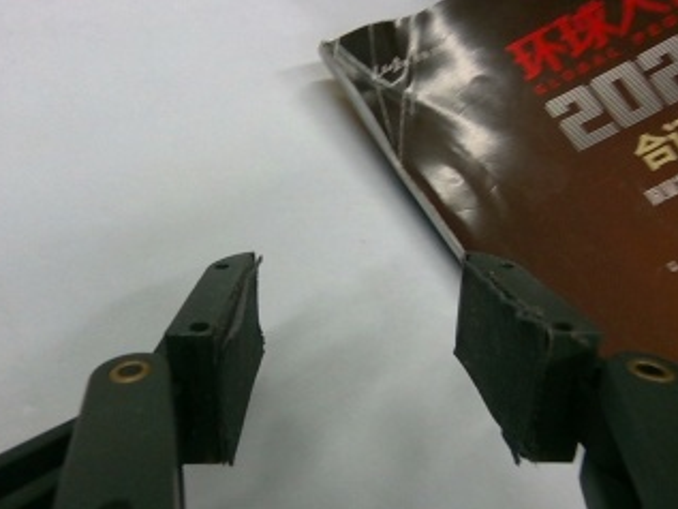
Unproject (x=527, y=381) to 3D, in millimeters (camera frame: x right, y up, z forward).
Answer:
(30, -20, 74)

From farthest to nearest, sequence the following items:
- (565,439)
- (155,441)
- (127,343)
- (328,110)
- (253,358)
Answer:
(328,110), (127,343), (253,358), (565,439), (155,441)

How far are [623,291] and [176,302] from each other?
14.0cm

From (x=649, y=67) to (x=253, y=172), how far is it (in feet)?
0.47

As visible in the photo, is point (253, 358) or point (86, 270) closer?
point (253, 358)

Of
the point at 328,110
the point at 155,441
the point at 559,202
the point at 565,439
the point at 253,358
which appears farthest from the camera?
the point at 328,110

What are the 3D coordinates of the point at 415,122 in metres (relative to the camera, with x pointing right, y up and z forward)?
(0.028, 0.048, 0.171)

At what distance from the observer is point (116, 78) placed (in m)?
0.17

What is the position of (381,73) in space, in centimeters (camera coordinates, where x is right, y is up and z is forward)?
(1.6, 6.8, 17.6)

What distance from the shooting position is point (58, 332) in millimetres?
112

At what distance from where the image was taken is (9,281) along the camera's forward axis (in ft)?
0.38

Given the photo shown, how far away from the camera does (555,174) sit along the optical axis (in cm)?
16.6

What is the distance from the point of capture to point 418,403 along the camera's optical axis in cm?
12.5

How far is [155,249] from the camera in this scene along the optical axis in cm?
13.1

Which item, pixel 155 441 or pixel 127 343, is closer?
pixel 155 441

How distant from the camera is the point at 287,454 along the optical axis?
0.11 m

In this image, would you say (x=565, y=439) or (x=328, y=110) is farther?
(x=328, y=110)

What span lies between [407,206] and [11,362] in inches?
4.90

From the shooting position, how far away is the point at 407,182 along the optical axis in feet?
0.54

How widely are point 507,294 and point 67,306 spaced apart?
10.5cm

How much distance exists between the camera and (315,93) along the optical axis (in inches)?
7.40

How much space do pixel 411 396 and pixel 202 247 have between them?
0.07 meters
